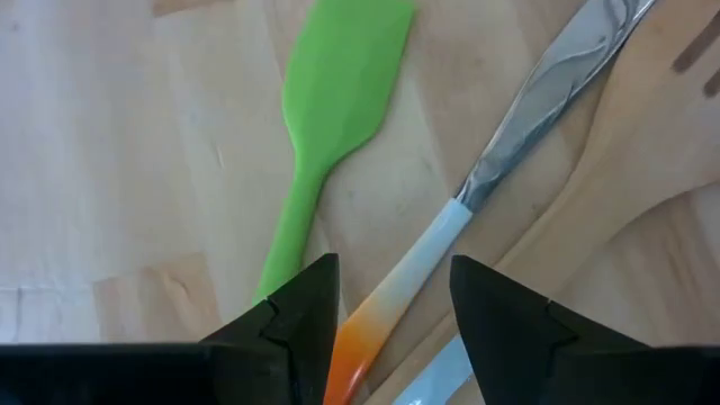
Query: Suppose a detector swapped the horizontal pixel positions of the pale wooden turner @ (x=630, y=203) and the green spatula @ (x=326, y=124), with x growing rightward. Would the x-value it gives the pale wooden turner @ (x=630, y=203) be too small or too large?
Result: Too small.
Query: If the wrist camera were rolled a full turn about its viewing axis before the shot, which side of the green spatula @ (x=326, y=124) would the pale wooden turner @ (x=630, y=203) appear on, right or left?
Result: Right.
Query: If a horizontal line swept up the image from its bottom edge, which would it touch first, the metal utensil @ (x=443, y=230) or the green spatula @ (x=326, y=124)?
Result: The metal utensil.
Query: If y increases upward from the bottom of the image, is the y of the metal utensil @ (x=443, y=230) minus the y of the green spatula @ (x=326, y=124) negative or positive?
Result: Negative.
